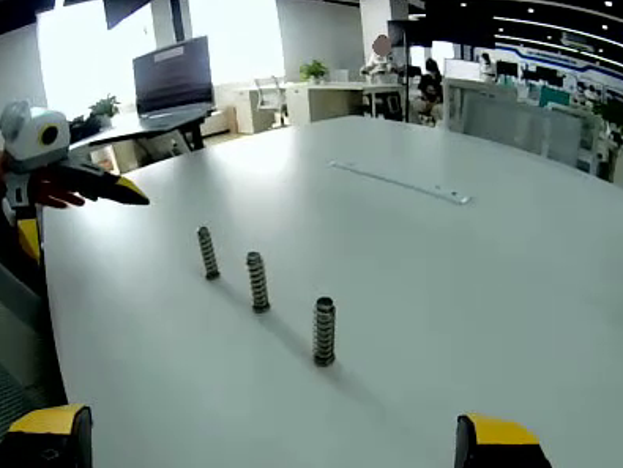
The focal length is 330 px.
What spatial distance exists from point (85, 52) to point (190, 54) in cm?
357.1

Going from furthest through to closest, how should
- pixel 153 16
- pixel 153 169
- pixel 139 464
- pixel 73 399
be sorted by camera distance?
pixel 153 16
pixel 153 169
pixel 73 399
pixel 139 464

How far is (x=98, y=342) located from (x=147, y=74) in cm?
103.4

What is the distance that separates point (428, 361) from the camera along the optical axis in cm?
24.1

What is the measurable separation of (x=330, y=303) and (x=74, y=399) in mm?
221

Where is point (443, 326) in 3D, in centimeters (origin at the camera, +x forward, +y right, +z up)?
(27.5, 12.0, -8.0)

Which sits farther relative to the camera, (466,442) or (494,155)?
(494,155)

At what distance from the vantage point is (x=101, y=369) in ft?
0.748

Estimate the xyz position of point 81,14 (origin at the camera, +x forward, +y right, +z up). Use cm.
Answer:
(274.4, -267.6, 283.8)

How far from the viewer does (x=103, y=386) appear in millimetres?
212

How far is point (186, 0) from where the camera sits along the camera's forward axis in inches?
141.80

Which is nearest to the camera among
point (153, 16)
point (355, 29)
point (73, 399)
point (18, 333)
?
point (73, 399)

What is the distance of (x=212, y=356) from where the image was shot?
0.250 metres

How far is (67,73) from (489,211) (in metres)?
4.455

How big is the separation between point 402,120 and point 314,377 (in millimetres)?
4380

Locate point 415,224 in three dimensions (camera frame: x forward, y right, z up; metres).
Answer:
(0.450, 0.145, 0.014)

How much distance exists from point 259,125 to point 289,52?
1.527 meters

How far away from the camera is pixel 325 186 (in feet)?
1.926

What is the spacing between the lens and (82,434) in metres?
0.070

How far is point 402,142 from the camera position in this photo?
35.21 inches

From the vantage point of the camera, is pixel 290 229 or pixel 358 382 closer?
pixel 358 382

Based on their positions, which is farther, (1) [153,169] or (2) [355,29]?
(2) [355,29]

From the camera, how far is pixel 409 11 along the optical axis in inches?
209.82
